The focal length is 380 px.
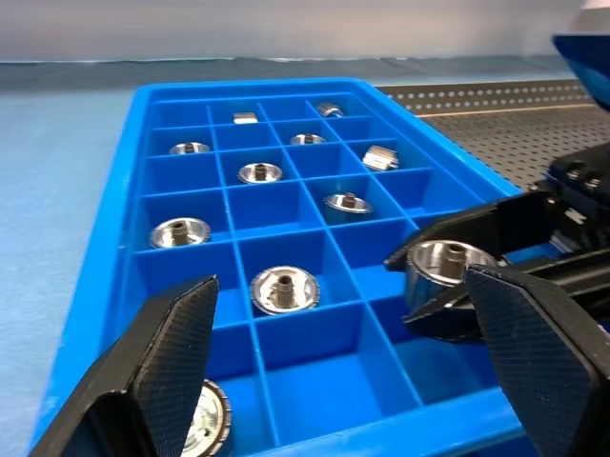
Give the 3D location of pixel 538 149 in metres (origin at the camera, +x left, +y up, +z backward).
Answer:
(-0.294, 0.104, -0.468)

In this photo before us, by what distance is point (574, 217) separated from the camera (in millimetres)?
170

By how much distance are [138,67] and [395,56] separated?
0.473 meters

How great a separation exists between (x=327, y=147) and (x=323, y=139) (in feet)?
0.128

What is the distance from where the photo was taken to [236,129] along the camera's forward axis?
315mm

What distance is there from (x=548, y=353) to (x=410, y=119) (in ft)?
0.875

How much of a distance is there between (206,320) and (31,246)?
0.224m

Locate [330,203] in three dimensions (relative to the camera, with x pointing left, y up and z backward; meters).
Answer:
(-0.017, 0.019, -0.259)

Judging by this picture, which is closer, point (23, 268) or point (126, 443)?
point (126, 443)

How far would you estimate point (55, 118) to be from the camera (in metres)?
0.410

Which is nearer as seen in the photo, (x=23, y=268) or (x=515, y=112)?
(x=23, y=268)

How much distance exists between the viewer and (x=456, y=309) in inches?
5.20

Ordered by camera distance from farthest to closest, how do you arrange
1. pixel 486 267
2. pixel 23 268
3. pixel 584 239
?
pixel 23 268, pixel 584 239, pixel 486 267

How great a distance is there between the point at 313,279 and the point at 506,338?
12.7 centimetres

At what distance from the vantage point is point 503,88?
0.566 m

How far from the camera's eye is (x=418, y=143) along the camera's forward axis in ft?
0.943

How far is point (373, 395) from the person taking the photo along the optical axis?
0.182 metres

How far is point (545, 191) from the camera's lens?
0.580 feet

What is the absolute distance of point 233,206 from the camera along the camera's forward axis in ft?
0.828

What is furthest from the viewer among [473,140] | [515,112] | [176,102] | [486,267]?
[515,112]

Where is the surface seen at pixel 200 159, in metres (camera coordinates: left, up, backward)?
(0.077, 0.054, -0.278)

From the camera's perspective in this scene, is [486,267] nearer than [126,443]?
No

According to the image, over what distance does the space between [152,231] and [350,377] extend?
0.145 m
